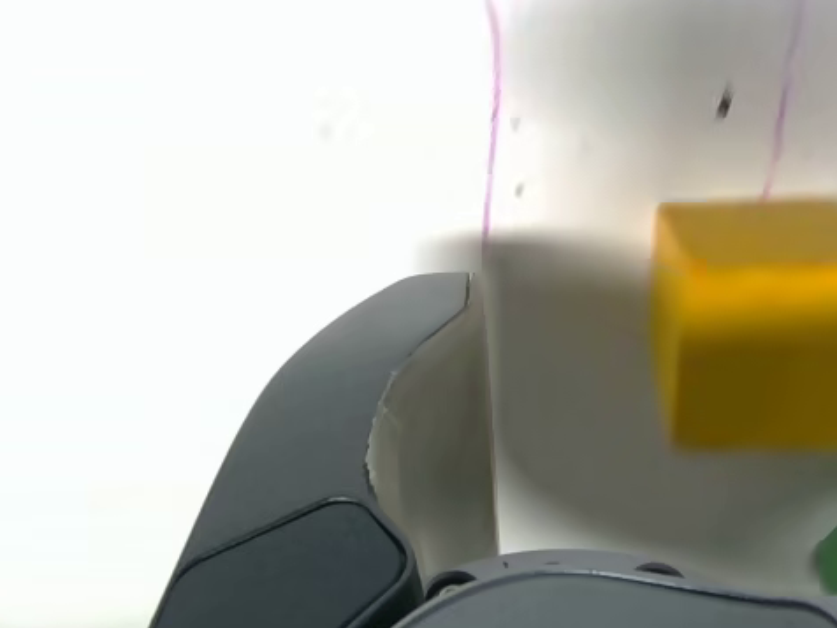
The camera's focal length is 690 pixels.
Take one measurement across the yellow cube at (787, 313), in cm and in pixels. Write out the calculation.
Real span ≈ 5.3 cm
Opposite edges: (787, 201), (787, 449)
Span in pixels = 449 − 201 = 248 px
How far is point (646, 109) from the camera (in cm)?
14.7
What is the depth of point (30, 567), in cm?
23.8
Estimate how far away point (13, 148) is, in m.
0.17
